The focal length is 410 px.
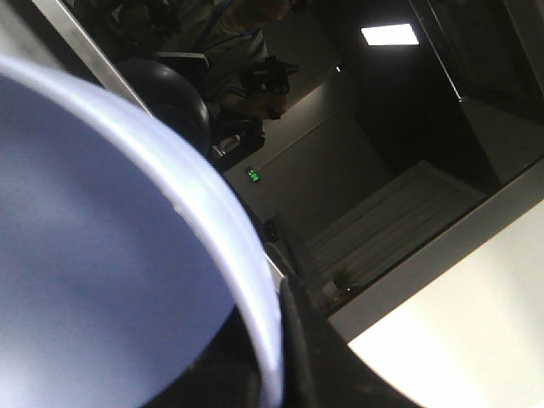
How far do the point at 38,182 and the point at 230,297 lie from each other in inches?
3.15

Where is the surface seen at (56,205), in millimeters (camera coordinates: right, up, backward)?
(-80, -4, -154)

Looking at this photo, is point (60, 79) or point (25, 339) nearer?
point (60, 79)

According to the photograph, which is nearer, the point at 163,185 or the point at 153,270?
the point at 163,185

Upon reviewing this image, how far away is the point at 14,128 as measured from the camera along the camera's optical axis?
13.3cm

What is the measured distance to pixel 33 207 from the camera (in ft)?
0.502

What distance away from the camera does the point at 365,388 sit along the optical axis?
0.065m

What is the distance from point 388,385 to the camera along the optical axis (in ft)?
0.219

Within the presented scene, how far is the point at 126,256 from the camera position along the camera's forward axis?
157 mm

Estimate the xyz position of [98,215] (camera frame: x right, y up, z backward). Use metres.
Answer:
(-0.066, -0.008, -0.155)

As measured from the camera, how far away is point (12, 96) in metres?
0.123

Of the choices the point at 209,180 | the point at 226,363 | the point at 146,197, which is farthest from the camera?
the point at 146,197

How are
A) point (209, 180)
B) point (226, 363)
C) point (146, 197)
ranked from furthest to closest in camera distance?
point (146, 197), point (209, 180), point (226, 363)

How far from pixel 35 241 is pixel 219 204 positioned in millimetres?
99

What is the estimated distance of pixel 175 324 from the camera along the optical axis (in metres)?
0.149

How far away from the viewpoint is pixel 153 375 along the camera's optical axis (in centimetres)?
14.7

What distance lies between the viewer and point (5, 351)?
159 mm

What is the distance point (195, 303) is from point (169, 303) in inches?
0.47

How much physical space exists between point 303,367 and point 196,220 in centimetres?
3.2

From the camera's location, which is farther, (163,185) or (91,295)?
(91,295)

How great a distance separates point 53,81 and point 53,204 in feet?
0.289

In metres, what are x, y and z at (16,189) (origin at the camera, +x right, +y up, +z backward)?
(-0.092, 0.002, -0.149)

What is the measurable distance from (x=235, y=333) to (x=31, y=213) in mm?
109
